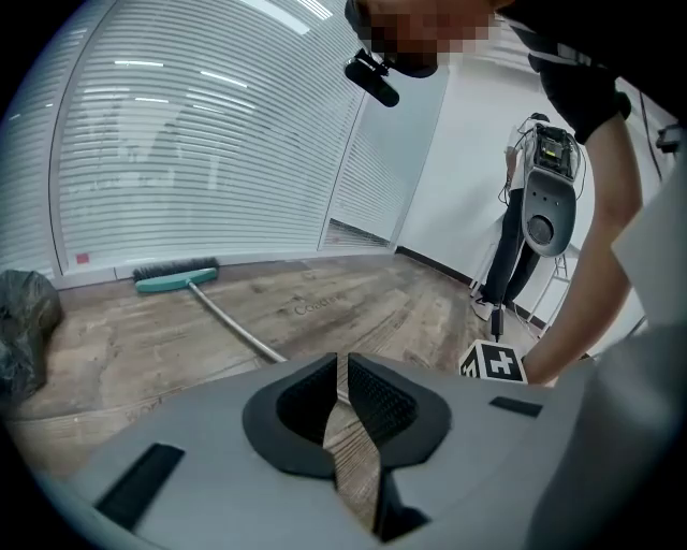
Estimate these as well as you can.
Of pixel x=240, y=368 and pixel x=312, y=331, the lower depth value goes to pixel x=240, y=368.
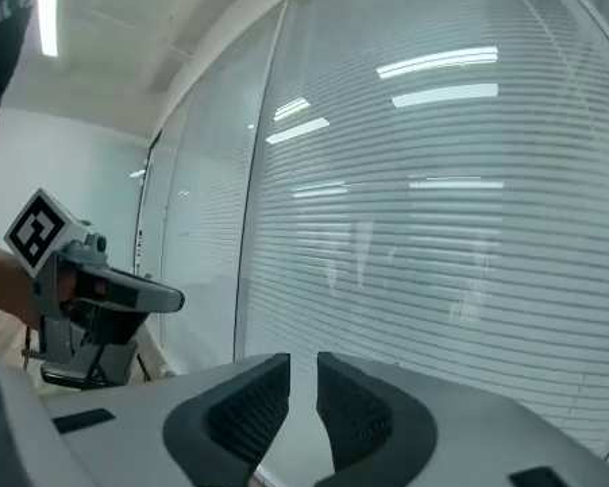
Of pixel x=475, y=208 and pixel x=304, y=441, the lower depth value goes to pixel x=475, y=208.
